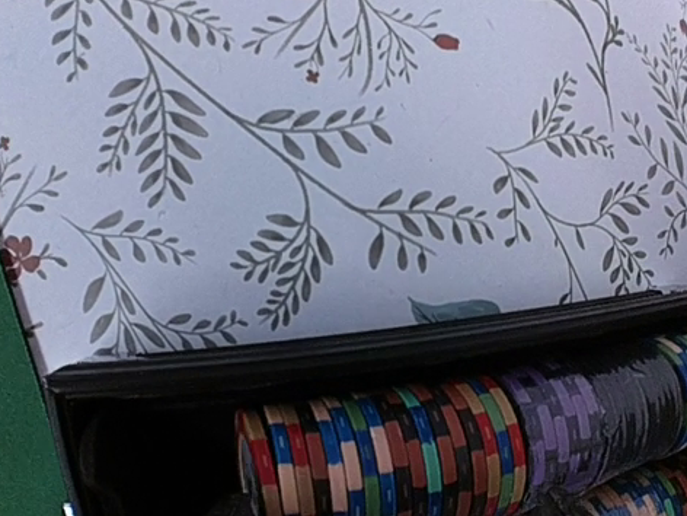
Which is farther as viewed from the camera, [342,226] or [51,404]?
[342,226]

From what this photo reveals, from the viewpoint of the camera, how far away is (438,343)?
0.11 meters

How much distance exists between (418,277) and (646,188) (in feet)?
0.32

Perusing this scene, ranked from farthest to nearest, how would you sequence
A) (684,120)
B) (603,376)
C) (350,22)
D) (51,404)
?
(684,120) > (350,22) > (603,376) > (51,404)

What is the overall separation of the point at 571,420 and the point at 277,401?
0.07 meters

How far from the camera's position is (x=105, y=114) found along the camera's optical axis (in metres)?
0.12

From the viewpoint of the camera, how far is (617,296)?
6.05 inches

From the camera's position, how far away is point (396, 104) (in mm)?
140

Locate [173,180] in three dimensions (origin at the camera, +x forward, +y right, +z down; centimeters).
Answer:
(12.8, -4.6, -2.1)

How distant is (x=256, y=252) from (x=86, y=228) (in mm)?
48

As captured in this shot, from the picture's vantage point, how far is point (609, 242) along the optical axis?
0.16 m

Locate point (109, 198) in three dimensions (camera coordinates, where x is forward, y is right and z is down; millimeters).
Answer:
(125, -64, -16)

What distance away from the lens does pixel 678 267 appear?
0.536 feet

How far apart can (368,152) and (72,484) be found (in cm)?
11.4

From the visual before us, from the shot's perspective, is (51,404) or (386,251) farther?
(386,251)

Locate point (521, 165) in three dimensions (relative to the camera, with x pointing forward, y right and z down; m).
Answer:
(0.148, 0.056, -0.030)

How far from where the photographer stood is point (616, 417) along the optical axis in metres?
0.11

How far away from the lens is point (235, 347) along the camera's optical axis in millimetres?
126

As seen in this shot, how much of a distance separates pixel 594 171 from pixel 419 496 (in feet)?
0.40

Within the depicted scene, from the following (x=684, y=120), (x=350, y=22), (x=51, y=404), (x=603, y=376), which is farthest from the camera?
(x=684, y=120)

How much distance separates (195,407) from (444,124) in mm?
105

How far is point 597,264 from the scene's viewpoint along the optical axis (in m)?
0.15

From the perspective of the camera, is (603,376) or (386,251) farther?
(386,251)
